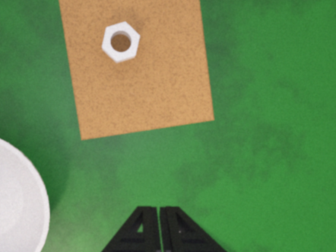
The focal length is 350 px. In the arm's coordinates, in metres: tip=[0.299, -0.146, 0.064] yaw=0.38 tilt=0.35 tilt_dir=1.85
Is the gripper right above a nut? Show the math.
Nut: pixel (124, 31)
Where the gripper would land: (133, 149)
Error right in the image ≈ -0.010 m
Error up in the image ≈ 0.076 m
Image right, in the arm's axes = (cos(yaw), sin(yaw)) = (cos(0.38), sin(0.38)) = (0.929, 0.371)
Image up, in the arm's axes = (-sin(yaw), cos(yaw)) = (-0.371, 0.929)
Move = error right × image right + error up × image up = -0.010 × (0.929, 0.371) + 0.076 × (-0.371, 0.929) = (-0.037, 0.067) m
Goal = tip + move = (0.299, -0.146) + (-0.037, 0.067) = (0.262, -0.079) m
Distance to move = √((-0.037)² + 0.067²) = 0.077 m
Lined up (within 0.02 m)? 0.077 ≥ 0.02, so no
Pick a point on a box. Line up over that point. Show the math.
Box: pixel (158, 61)
Where the gripper would land: (133, 149)
Error right in the image ≈ 0.011 m
Error up in the image ≈ 0.061 m
Image right, in the arm's axes = (cos(yaw), sin(yaw)) = (cos(0.38), sin(0.38)) = (0.929, 0.371)
Image up, in the arm's axes = (-sin(yaw), cos(yaw)) = (-0.371, 0.929)
Move = error right × image right + error up × image up = 0.011 × (0.929, 0.371) + 0.061 × (-0.371, 0.929) = (-0.012, 0.061) m
Goal = tip + move = (0.299, -0.146) + (-0.012, 0.061) = (0.287, -0.085) m
Distance to move = √((-0.012)² + 0.061²) = 0.062 m
Lined up already (within 0.02 m)? 0.062 ≥ 0.02, so no
